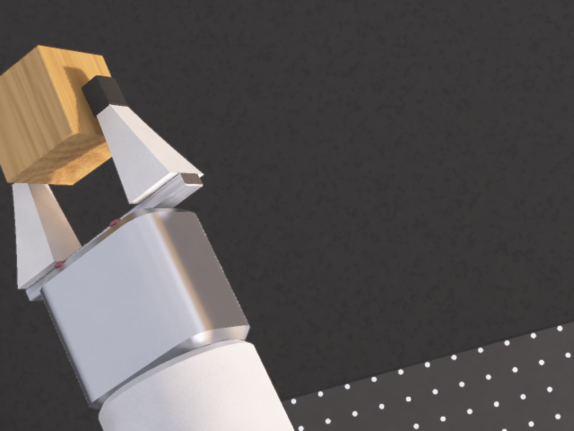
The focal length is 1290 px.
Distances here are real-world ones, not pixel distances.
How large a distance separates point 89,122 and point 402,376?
0.43 m

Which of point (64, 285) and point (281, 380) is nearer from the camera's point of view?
point (64, 285)

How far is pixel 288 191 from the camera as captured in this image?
5.094ft

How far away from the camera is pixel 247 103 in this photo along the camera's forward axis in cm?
157.1

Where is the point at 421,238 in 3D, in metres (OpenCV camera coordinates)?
(0.161, 0.027, 1.544)

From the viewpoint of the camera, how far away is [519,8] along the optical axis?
5.225 ft

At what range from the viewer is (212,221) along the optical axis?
154.6cm

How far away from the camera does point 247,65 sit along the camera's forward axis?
1.58m

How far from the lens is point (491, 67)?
1580mm

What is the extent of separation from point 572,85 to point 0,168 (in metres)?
0.70

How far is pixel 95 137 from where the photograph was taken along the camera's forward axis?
0.54 m

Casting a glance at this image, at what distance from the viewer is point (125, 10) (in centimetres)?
159.0

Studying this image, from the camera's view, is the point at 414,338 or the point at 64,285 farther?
the point at 414,338

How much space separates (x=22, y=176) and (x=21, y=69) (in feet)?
0.15

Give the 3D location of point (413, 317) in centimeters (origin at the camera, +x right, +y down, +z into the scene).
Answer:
(14.9, 12.0, 152.8)

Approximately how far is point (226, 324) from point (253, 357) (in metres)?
0.02
